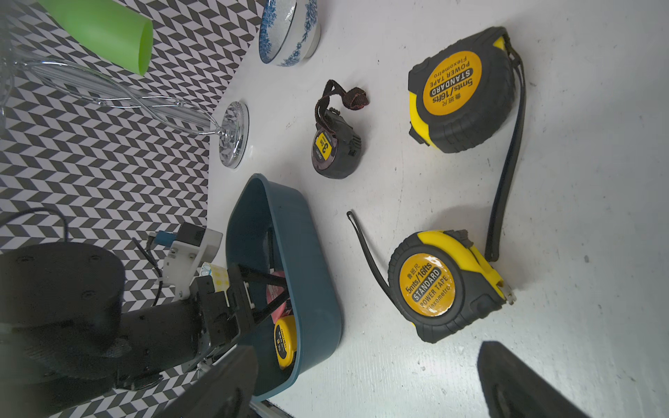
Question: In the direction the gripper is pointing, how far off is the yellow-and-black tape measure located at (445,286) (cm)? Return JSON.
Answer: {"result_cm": 5.3}

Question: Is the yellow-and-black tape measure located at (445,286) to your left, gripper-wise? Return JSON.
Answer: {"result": false}

